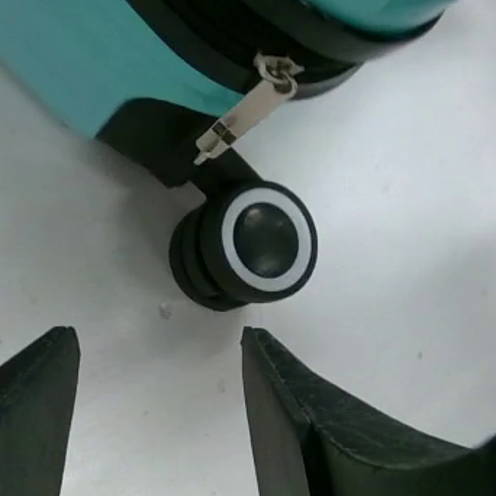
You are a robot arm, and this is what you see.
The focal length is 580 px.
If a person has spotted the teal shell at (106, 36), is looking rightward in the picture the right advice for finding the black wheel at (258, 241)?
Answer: yes
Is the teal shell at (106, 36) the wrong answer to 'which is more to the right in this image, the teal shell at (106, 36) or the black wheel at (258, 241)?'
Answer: yes
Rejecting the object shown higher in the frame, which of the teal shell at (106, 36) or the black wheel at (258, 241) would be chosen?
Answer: the black wheel
